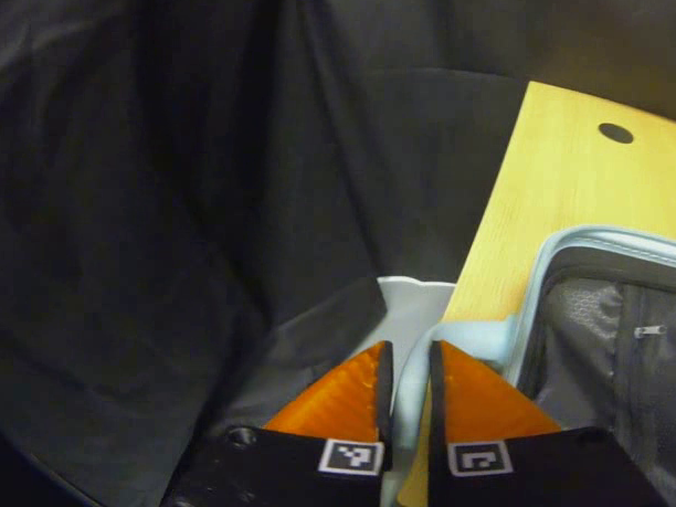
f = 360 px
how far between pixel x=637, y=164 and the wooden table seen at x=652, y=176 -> As the crow flies, pixel x=637, y=164 to the wooden table seen at x=652, y=176 is 2.7 cm.
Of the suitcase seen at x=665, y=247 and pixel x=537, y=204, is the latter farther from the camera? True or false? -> True
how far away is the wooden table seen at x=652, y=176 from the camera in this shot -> The camera sees the wooden table seen at x=652, y=176 at a depth of 28.1 cm.
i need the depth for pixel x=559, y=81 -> The camera is separated from pixel x=559, y=81 by 41.2 cm.
